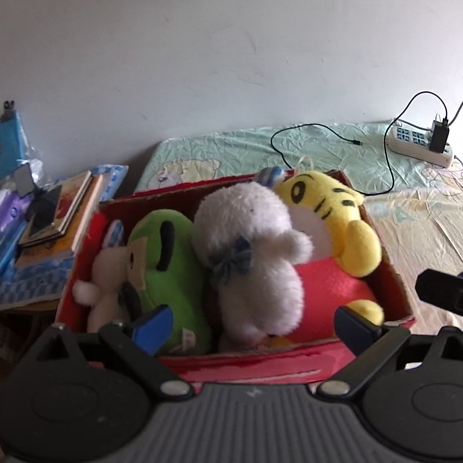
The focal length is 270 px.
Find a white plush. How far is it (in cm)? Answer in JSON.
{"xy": [261, 303], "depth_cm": 16.3}
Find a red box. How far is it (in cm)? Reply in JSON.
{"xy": [312, 361], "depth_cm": 18.7}
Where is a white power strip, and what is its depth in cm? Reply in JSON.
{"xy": [405, 141], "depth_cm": 53.0}
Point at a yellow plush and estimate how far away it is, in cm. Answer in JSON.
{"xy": [356, 249], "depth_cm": 19.7}
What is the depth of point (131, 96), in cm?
55.7
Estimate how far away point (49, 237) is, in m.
0.423
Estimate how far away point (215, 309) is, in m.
0.217
